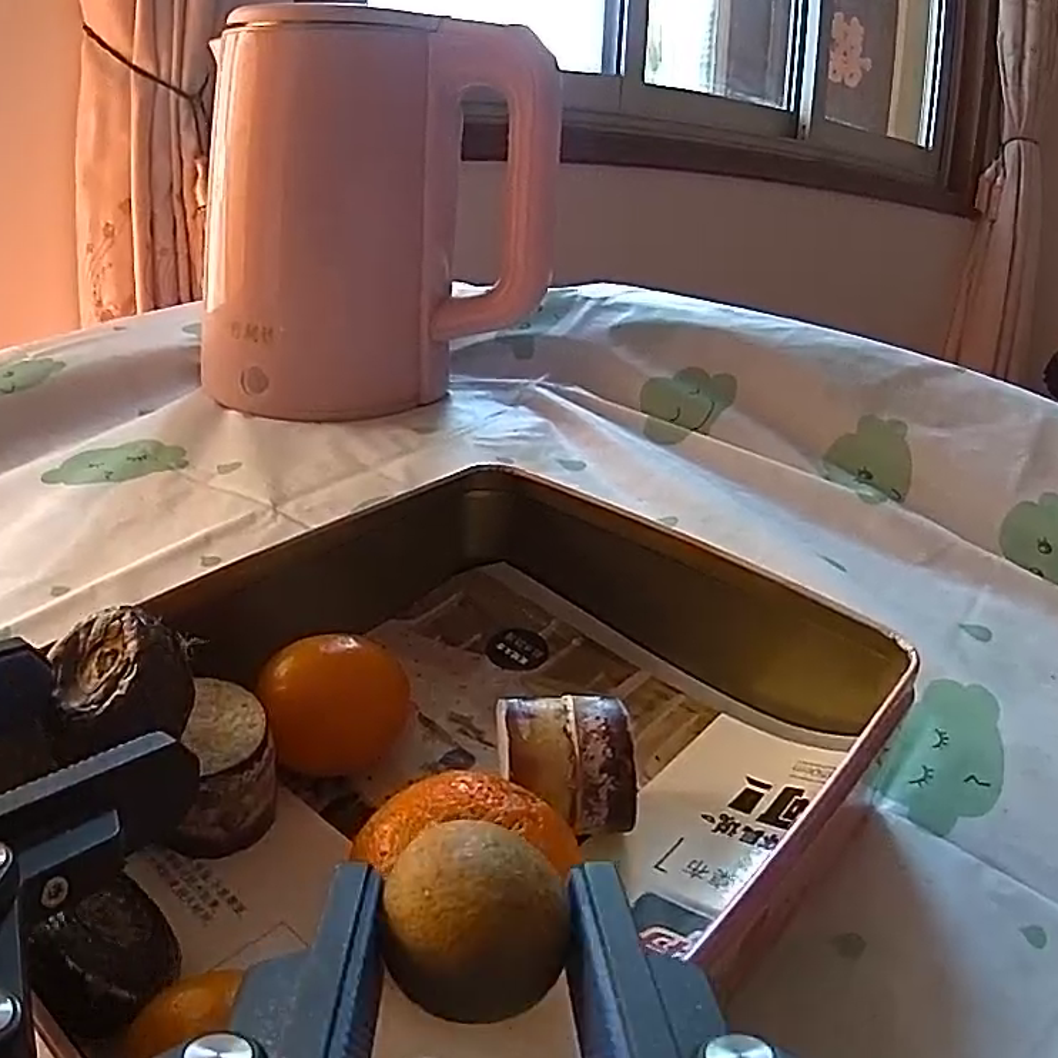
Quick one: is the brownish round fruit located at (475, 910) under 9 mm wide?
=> no
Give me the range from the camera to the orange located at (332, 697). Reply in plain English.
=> It's roughly 201 mm from the lens.
